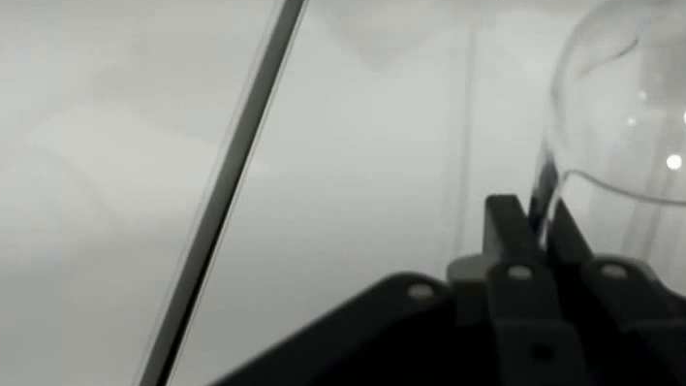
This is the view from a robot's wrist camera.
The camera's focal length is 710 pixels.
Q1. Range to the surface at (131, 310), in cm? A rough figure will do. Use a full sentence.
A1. The distance between the lens and the surface at (131, 310) is 40 centimeters.

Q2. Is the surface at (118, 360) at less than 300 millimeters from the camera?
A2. no

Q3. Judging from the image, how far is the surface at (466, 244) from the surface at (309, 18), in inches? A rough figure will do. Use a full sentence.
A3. The Euclidean distance from the surface at (466, 244) to the surface at (309, 18) measures 5 inches.

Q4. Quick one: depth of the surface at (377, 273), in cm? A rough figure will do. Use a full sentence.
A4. The depth of the surface at (377, 273) is 34 centimeters.

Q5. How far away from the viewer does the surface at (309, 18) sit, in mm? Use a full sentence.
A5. Relative to the camera, the surface at (309, 18) sits at a depth of 308 millimeters.

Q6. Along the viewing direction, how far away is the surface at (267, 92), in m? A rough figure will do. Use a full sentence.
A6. The surface at (267, 92) sits 0.33 meters from the camera.

